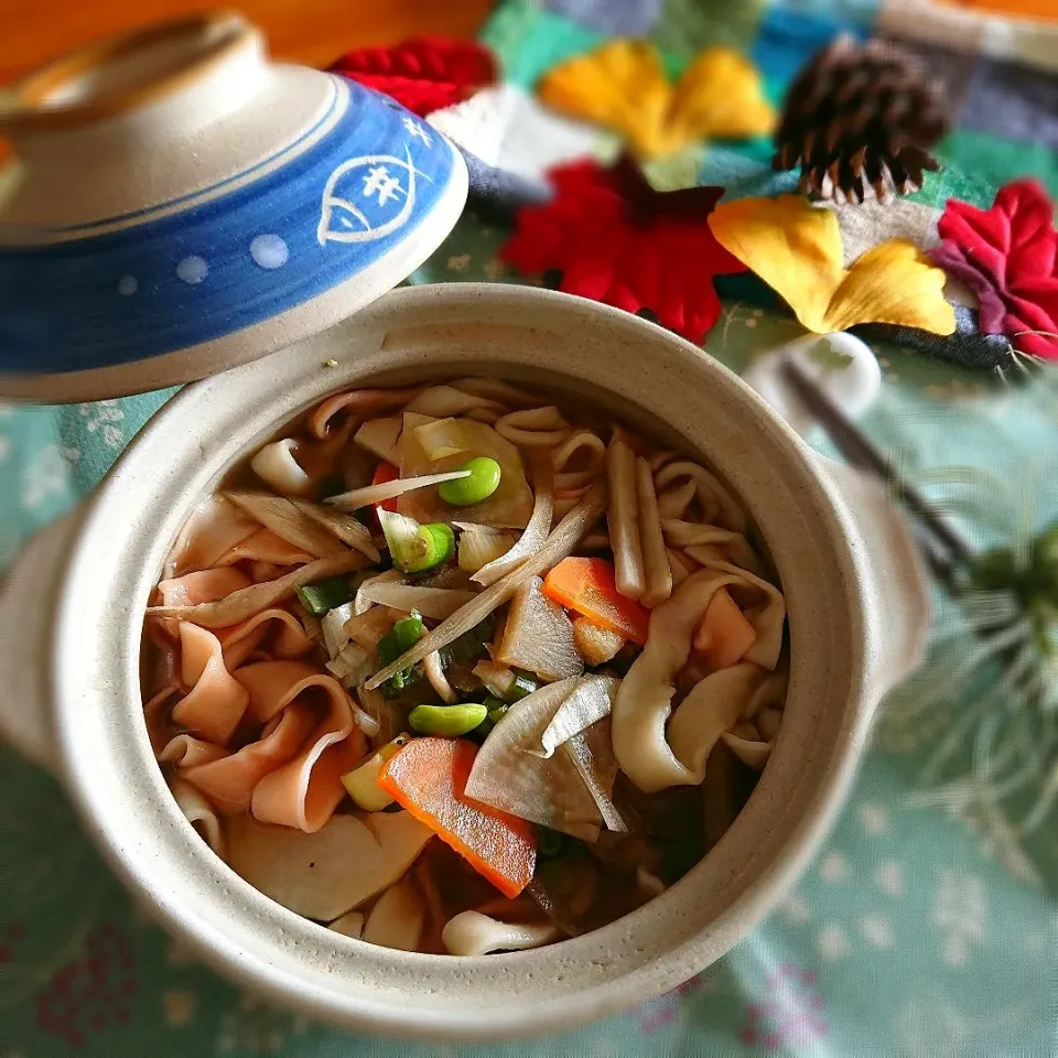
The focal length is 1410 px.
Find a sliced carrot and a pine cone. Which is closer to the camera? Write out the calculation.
Sliced carrot: at (459, 812), depth: about 31.2 cm
Pine cone: at (862, 122), depth: about 38.6 cm
Compare the depths: 31.2 < 38.6
Closer: sliced carrot
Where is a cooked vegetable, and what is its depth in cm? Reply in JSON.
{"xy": [506, 584], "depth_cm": 33.0}
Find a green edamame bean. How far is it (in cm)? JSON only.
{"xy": [446, 719], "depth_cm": 31.7}
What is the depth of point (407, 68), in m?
0.435
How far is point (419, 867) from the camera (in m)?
0.317
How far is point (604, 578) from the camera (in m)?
0.336
